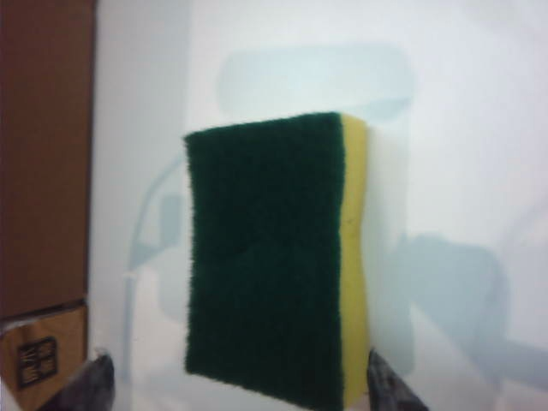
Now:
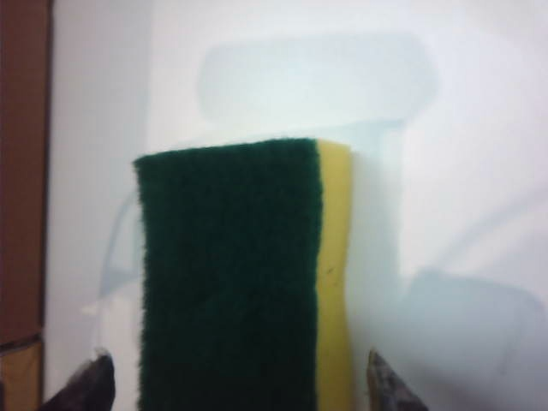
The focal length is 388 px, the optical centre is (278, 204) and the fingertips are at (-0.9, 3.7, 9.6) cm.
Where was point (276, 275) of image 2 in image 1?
[306, 224]
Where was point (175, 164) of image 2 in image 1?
[220, 138]
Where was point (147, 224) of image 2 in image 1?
[195, 189]
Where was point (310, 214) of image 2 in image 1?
[335, 173]
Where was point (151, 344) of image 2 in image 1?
[198, 289]
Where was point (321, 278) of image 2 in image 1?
[343, 226]
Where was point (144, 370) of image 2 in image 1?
[192, 310]
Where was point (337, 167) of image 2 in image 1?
[357, 136]
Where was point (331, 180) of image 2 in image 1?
[352, 146]
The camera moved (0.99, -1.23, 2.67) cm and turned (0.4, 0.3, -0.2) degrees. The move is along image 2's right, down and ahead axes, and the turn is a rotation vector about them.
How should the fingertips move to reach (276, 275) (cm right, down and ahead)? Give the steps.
Match in image 1: (306, 224)
Lens distortion: small
With the camera's turn undone = (306, 224) rotated by (-0.4, -0.3, 0.2) degrees = (304, 227)
Shift in y = 227 - 275 = -48 px
Pixels from centre = 227 - 204 = 23 px
Depth = (focal length × move down - pixels from centre × move ahead) / shift = (388 × (-1.23) - 23 × 2.67) / (-48) = (-477.24 - 61.41) / (-48) = -538.65 / (-48) = 11.2 cm
Right of the camera = (x - centre x) × depth / focal length = (276 - 278) × 11.2 / 388 = -0.1 cm
Down from the camera = (y - centre y) × depth / focal length = (275 - 204) × 11.2 / 388 = 2.0 cm
From the fingertips = (right, down, depth) - fingertips = (-0.1, 2.0, 11.2) - (-0.9, 3.7, 9.6) = (0.8, -1.7, 1.6) cm
Between the fingers? no
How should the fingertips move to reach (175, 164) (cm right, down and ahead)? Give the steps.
Match in image 1: (220, 138)
Lens distortion: small
With the camera's turn undone = (220, 138) rotated by (-0.4, -0.3, 0.2) degrees = (218, 141)
Shift in x = 218 - 175 = 43 px
Pixels from centre = 218 - 278 = -60 px
Depth = (focal length × move right - pixels from centre × move ahead) / shift = (388 × 0.99 - (-60) × 2.67) / 43 = (384.12 - (-160.2)) / 43 = 544.32 / 43 = 12.7 cm
Right of the camera = (x - centre x) × depth / focal length = (175 - 278) × 12.7 / 388 = -3.4 cm
Down from the camera = (y - centre y) × depth / focal length = (164 - 204) × 12.7 / 388 = -1.3 cm
From the fingertips = (right, down, depth) - fingertips = (-3.4, -1.3, 12.7) - (-0.9, 3.7, 9.6) = (-2.5, -5.0, 3.1) cm
Between the fingers? no
